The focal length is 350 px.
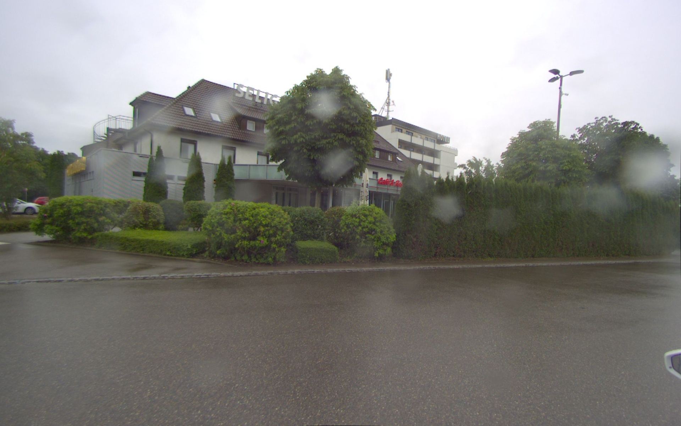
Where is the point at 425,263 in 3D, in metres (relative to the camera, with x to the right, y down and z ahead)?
(2.77, 1.54, 11.76)

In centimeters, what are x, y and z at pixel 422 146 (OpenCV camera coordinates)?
(1702, -1418, 7494)

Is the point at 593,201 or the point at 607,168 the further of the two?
the point at 607,168

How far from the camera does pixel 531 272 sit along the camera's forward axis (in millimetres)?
13970

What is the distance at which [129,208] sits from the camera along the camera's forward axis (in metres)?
12.2

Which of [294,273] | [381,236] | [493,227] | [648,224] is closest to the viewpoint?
[294,273]

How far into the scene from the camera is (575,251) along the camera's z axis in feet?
49.8

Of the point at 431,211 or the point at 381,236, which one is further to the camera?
the point at 431,211

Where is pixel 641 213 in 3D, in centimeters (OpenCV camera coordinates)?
(1455, -8, 1705)

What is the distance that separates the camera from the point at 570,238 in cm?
1505

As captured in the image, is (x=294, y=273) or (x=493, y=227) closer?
(x=294, y=273)

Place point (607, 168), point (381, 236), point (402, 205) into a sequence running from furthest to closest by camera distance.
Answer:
point (607, 168) → point (402, 205) → point (381, 236)

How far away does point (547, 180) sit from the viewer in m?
17.6

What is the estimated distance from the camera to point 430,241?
39.4ft

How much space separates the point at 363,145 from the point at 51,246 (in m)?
11.4

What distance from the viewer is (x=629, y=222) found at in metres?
16.7

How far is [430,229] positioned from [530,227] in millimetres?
4901

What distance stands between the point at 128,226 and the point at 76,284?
240cm

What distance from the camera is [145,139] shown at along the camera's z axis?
84.7 ft

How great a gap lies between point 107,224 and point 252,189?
13.9 meters

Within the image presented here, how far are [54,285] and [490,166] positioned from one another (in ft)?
269

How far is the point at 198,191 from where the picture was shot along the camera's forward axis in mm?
19635

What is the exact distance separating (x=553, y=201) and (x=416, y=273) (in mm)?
7371
